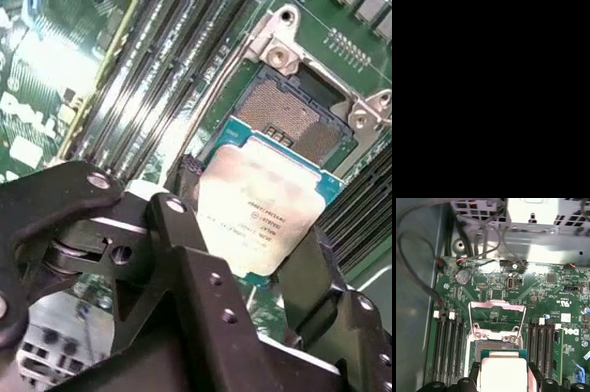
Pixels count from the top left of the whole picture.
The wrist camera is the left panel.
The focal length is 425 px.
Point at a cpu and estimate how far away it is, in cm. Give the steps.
Location: (265, 209)
Opposite edges: (202, 175), (303, 236)
Span in the image = sqrt((303 - 202)**2 + (236 - 175)**2) = 118 px
True span ~ 4.2 cm
Distance = focal length * true span / span in the image = 425 * 4.2 / 118 = 15.1 cm
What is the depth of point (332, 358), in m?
0.108
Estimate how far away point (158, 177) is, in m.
0.209
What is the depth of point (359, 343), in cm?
10.0
